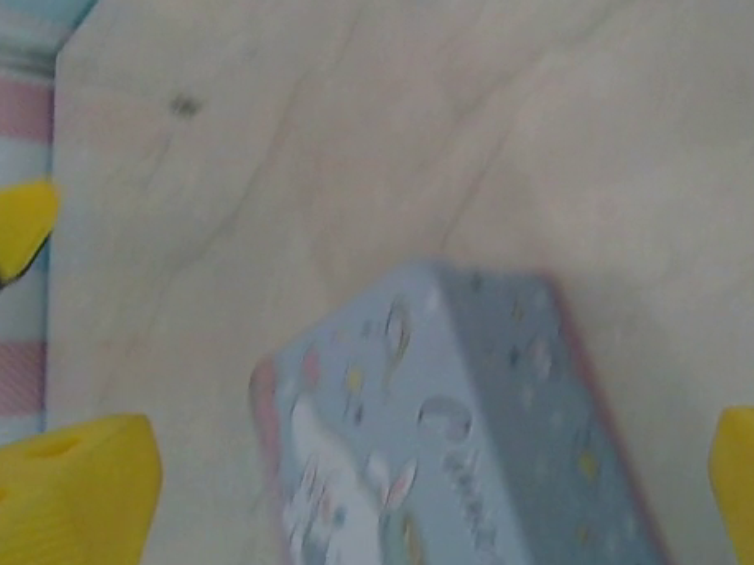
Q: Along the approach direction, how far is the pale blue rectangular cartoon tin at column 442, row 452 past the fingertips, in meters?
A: 0.08 m.
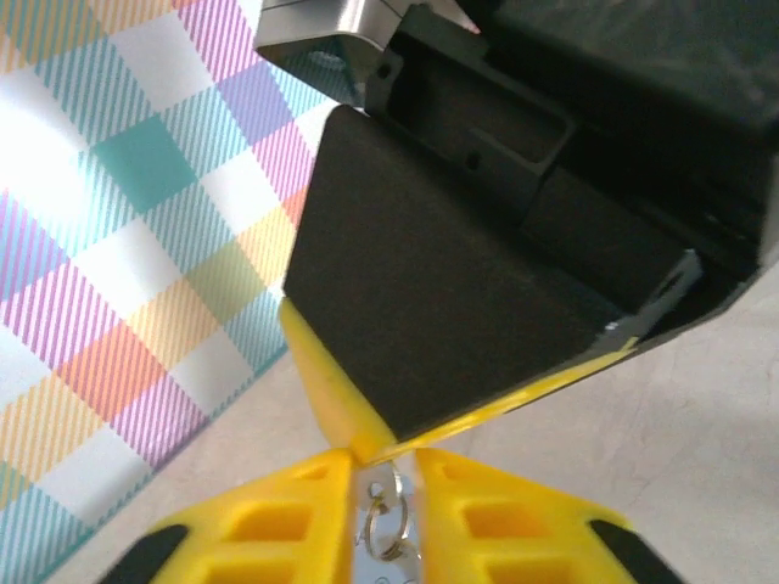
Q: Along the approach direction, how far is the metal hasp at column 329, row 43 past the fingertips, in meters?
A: 0.07 m.
